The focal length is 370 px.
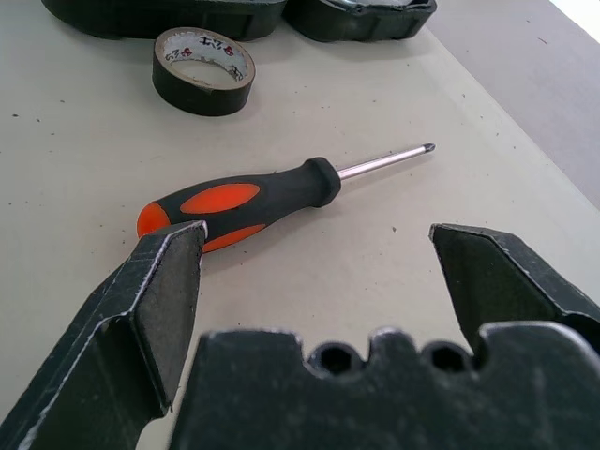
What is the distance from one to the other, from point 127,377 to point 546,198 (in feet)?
1.032

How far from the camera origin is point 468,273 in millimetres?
86

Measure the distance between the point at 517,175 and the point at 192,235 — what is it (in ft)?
0.911

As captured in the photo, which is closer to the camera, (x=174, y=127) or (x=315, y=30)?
(x=174, y=127)

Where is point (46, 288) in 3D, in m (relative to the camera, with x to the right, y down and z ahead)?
(-0.084, 0.022, 0.125)

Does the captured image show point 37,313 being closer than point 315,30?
Yes

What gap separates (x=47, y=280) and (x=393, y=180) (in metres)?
0.180

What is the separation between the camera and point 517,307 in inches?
2.68

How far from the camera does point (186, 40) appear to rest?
19.6cm

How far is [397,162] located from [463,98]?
137mm

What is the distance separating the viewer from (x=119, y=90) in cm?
18.3

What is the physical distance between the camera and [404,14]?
29.0cm

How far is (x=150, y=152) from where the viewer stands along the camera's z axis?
17.1 cm

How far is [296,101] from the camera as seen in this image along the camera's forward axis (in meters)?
0.229

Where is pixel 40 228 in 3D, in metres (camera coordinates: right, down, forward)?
(-0.093, 0.002, 0.135)

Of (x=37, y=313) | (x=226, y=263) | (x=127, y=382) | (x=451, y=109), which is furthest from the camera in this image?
(x=451, y=109)

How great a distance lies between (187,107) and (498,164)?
0.229m

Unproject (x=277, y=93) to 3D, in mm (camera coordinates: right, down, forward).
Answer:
(-11, -79, 227)

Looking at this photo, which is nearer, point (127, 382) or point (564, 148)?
point (127, 382)

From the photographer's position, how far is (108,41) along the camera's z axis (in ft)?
0.648

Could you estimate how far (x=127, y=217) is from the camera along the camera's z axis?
15.0 centimetres

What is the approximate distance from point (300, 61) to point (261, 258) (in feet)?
0.514

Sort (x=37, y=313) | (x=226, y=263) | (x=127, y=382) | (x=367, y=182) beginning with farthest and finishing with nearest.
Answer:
(x=367, y=182) > (x=226, y=263) > (x=37, y=313) > (x=127, y=382)
